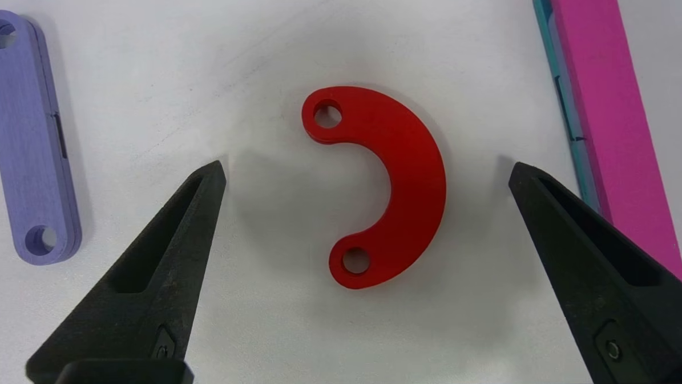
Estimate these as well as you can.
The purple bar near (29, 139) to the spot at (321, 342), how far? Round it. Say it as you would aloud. twelve centimetres
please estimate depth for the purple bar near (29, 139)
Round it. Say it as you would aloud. twelve centimetres
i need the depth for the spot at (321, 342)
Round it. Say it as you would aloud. thirteen centimetres
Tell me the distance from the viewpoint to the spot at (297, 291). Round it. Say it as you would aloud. thirteen centimetres
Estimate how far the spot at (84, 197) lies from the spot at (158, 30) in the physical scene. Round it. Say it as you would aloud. seven centimetres
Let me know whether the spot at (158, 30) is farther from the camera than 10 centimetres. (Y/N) Y
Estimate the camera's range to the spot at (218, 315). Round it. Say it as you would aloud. thirteen centimetres
